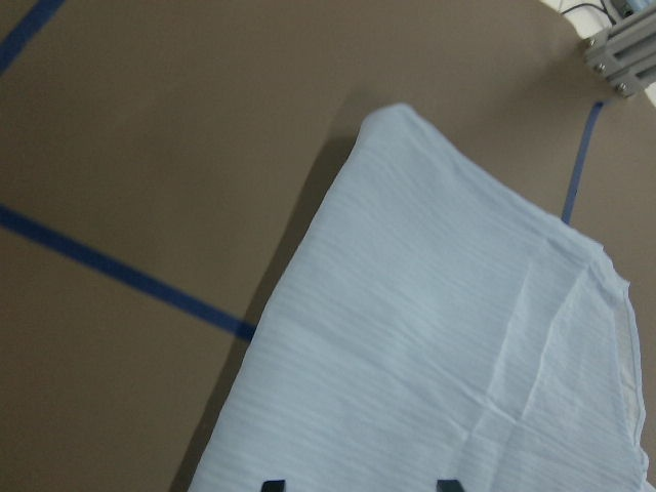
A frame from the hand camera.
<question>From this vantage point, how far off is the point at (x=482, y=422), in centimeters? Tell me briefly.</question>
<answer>From the lens, the point at (x=482, y=422) is about 33.4 centimeters away.</answer>
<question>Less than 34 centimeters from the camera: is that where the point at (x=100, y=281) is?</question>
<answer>yep</answer>
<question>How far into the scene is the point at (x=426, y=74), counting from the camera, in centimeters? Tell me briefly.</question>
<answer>The estimated depth of the point at (x=426, y=74) from the camera is 37.3 centimeters.</answer>
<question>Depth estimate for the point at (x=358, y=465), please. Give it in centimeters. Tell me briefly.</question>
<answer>Relative to the camera, the point at (x=358, y=465) sits at a depth of 29.2 centimeters.</answer>
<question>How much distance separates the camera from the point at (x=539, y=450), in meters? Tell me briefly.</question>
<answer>Relative to the camera, the point at (x=539, y=450) sits at a depth of 0.350 meters.</answer>
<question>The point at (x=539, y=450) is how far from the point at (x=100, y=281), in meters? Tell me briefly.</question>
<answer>The straight-line distance between the point at (x=100, y=281) and the point at (x=539, y=450) is 0.320 meters.</answer>
